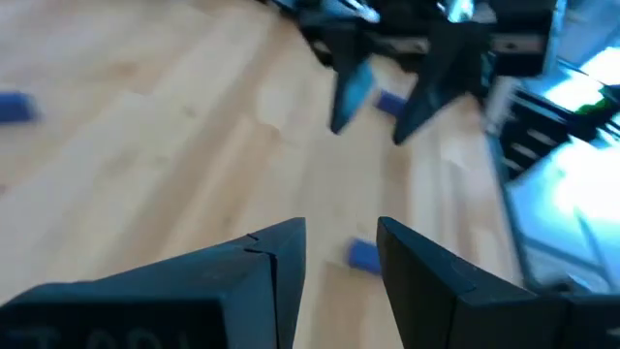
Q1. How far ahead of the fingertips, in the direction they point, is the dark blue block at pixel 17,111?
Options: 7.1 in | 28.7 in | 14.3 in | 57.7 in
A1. 7.1 in

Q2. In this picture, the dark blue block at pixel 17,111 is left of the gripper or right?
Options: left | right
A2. left

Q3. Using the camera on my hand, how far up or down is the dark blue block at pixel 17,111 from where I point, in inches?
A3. 0.6 in up

